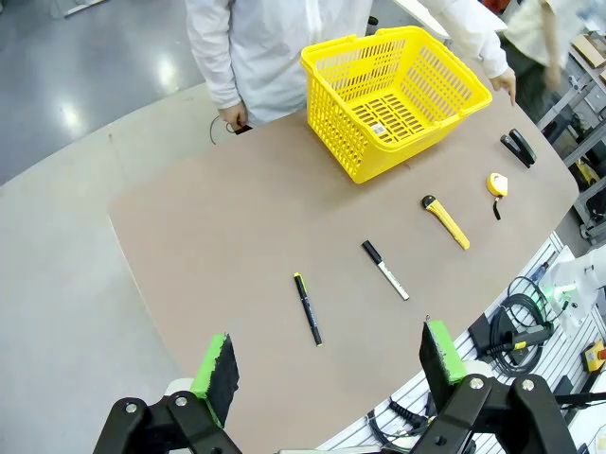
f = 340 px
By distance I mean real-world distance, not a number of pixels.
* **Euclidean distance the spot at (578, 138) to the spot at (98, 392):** 393.8 centimeters.
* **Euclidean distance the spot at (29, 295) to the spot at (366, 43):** 171.5 centimeters.
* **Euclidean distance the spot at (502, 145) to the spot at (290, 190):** 62.7 centimeters.
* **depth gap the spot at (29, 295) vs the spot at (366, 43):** 62.9 centimeters.
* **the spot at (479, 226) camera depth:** 70.7 centimeters.
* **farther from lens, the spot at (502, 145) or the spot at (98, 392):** The spot at (98, 392).
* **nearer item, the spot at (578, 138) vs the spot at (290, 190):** The spot at (290, 190).
